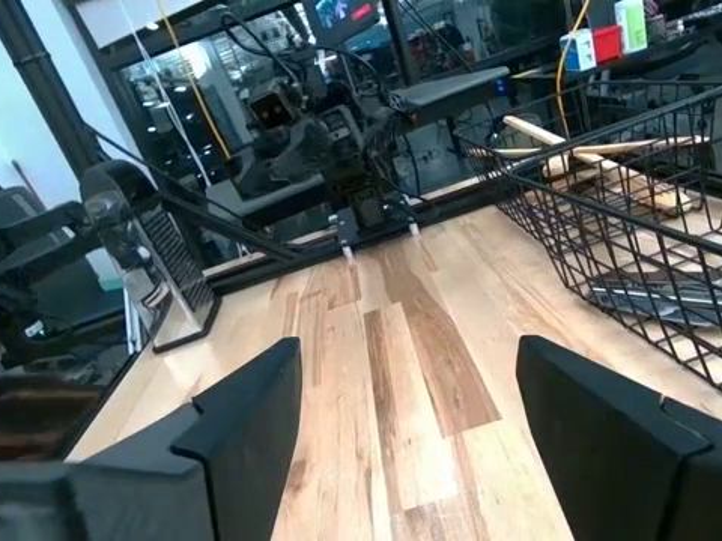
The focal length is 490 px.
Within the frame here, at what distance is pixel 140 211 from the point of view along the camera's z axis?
2.020 feet

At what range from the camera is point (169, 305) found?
2.101 feet

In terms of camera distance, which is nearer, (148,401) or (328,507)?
(328,507)

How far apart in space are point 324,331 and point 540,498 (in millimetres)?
316

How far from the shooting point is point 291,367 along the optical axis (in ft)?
0.30

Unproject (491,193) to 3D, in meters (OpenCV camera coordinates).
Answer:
(0.199, -0.118, 0.743)

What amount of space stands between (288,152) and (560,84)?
212.5cm

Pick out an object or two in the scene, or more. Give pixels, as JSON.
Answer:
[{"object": "wooden utensils", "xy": [603, 151]}]

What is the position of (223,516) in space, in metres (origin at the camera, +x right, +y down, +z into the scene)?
(-0.018, 0.032, 0.063)

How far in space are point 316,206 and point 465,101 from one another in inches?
17.33

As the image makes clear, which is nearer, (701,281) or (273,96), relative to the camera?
(701,281)

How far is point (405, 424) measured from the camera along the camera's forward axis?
1.186 ft

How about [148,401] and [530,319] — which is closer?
[530,319]

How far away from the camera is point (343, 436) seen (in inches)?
14.66

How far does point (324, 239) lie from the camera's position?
79.8 centimetres

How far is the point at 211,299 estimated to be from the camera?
723 millimetres

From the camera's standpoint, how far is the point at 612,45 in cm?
212.5

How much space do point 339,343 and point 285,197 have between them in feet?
2.03
